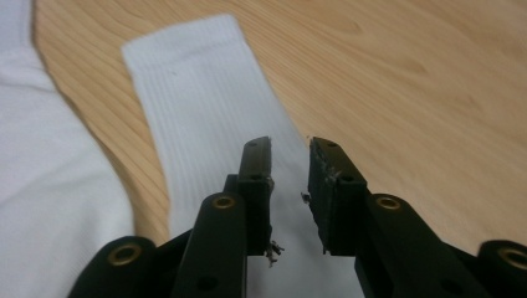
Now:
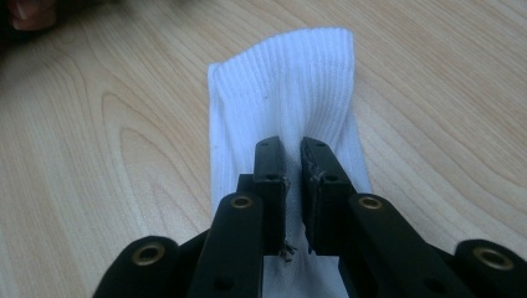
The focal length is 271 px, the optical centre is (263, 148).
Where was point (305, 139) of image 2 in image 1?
moved
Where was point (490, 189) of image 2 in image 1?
[124, 23]
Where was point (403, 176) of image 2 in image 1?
[65, 22]
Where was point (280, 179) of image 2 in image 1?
on the gripper
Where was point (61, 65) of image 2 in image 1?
out of view
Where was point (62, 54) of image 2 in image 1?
out of view
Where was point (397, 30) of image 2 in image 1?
out of view
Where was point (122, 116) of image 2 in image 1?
out of view
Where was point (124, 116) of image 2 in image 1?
out of view
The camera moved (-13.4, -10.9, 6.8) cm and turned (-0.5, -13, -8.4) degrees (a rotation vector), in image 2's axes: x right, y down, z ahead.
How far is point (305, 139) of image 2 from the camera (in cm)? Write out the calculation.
Same point in image 1: it moved, so can't triangulate
Depth by eye ≈ 10.2 cm
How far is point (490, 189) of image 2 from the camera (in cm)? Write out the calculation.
Same point in image 1: (124, 23)
Lens distortion: small
Corrected for the turn = (124, 23) rotated by (0.5, 13, 8.4) degrees = (212, 16)
Disparity in x = 212 - 490 = -278 px
Pixels from centre = 212 - 263 = -51 px
Depth = (focal length * move right - pixels from centre * move ahead) / disparity = (271 * (-13.4) - (-51) * 6.8) / (-278) = (-3631.4 - (-346.8)) / (-278) = -3284.6 / (-278) = 11.8 cm
